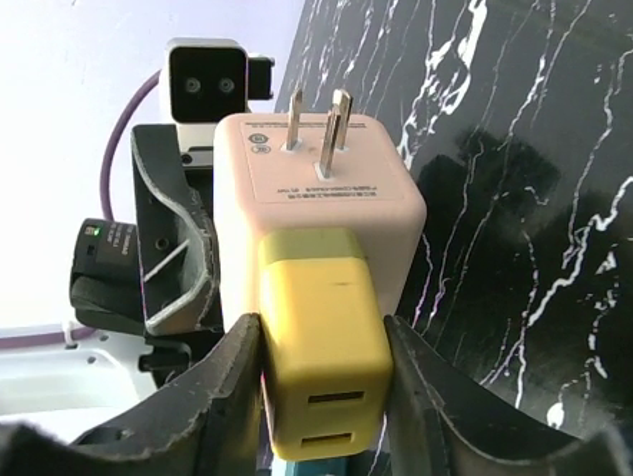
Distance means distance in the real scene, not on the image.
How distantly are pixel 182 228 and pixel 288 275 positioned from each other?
109 millimetres

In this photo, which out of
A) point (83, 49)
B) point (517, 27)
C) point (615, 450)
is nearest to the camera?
point (615, 450)

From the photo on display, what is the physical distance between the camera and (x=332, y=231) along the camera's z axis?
0.15 meters

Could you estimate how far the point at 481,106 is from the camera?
221 mm

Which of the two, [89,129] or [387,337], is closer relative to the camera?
[387,337]

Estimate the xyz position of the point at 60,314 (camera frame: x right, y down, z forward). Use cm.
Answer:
(-38.0, 11.5, 84.0)

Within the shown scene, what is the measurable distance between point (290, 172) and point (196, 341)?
22.7 centimetres

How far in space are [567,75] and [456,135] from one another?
67 millimetres

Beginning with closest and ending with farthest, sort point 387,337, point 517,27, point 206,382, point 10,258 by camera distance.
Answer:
point 206,382
point 387,337
point 517,27
point 10,258

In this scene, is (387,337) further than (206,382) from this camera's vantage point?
Yes

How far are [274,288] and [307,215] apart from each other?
0.084 feet

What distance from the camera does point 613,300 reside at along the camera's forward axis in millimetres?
135

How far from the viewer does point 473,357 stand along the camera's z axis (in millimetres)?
186

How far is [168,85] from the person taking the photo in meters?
0.30

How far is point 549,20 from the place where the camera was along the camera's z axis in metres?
0.19

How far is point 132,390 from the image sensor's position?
0.39 m

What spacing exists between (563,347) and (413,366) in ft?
0.21

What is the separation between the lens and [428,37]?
0.958ft

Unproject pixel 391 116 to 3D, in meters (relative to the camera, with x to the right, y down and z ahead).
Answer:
(0.043, -0.068, 0.317)

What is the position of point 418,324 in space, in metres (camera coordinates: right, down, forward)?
(0.042, 0.036, 0.229)

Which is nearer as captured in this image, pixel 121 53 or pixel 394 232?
pixel 394 232

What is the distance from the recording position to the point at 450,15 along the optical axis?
0.27 metres
